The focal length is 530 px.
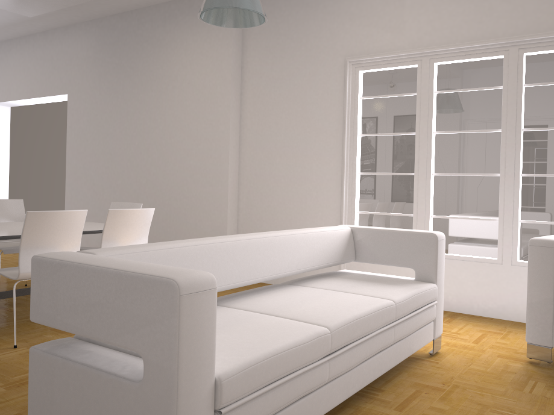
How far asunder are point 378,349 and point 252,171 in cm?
380

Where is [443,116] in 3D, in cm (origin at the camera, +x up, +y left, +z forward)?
(88, -160, 510)

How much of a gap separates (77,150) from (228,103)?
295 centimetres

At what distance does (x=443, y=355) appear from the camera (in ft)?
12.2

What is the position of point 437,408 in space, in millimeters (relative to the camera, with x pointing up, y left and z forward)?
(-1051, -841, 2814)

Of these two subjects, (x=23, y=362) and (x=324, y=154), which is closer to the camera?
(x=23, y=362)

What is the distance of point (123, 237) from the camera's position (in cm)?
435

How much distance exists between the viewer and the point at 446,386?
3.13 metres

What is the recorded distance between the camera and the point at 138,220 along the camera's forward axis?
14.5ft

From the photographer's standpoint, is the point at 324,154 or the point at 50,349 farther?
the point at 324,154

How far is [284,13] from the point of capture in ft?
19.9

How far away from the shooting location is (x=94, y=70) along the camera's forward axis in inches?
305

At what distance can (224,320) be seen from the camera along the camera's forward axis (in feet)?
7.97

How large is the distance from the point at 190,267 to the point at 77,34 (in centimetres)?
666

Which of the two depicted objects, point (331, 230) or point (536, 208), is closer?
point (331, 230)

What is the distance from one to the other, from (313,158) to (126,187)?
115 inches

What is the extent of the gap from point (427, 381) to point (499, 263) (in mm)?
2016

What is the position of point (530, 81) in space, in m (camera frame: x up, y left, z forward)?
(1.12, -2.24, 4.66)

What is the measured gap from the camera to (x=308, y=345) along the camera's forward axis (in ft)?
7.34

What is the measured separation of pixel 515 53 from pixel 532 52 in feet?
0.46

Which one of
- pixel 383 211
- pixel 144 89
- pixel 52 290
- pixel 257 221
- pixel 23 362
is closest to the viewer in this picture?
pixel 52 290

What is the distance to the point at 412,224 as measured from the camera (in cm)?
531

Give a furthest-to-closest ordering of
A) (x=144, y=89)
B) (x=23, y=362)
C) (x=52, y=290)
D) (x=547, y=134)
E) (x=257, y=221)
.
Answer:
(x=144, y=89) → (x=257, y=221) → (x=547, y=134) → (x=23, y=362) → (x=52, y=290)
